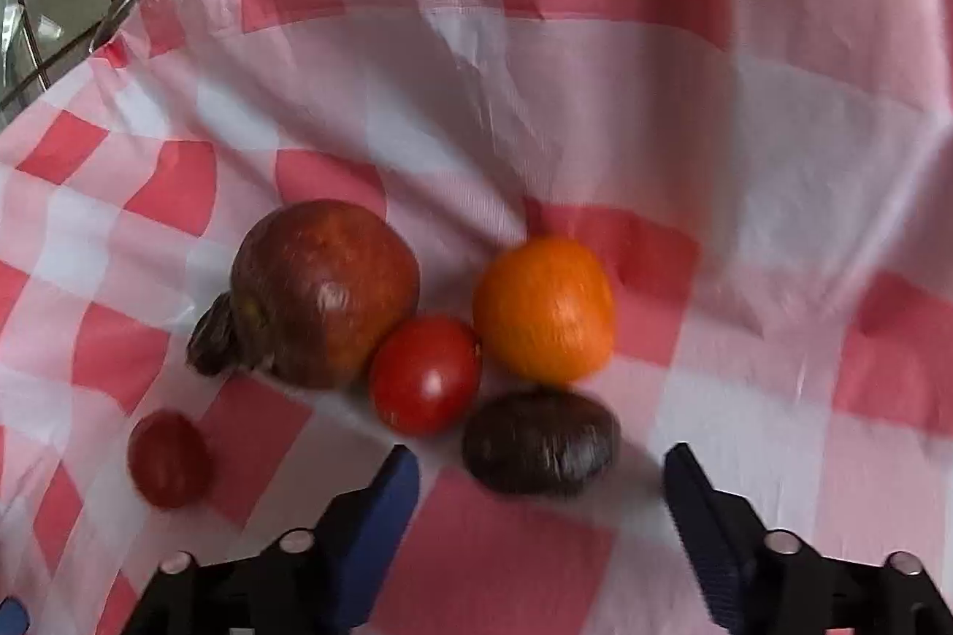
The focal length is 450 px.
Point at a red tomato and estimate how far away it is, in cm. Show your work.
Pixel: (423, 374)
Endpoints: (425, 314), (425, 436)
Size in the image = 436 - 314 = 122 px
Real size: about 3.6 cm
Distance from the camera = focal length * real size / size in the image = 450 * 3.6 / 122 = 13.3 cm
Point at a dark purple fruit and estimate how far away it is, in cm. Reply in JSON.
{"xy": [540, 444], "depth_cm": 10.5}
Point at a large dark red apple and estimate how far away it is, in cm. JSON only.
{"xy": [324, 290], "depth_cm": 11.5}
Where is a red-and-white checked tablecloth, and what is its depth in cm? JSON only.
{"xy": [795, 147], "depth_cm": 7.9}
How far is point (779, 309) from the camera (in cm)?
12.4
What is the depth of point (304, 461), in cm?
13.8
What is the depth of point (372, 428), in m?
0.144
